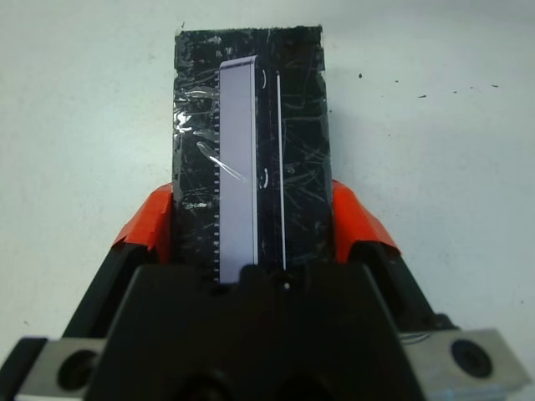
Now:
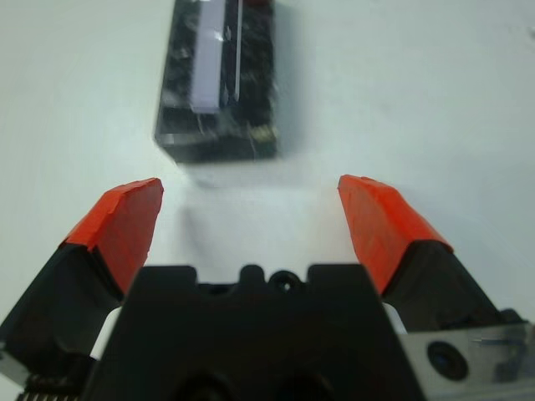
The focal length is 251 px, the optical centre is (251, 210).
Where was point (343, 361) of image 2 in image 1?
on the gripper
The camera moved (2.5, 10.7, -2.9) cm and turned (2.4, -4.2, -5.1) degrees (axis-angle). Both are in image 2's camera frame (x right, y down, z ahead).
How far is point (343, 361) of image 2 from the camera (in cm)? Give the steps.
In image 1: it moves with the camera, so can't triangulate
Depth by eye ≈ 4.3 cm
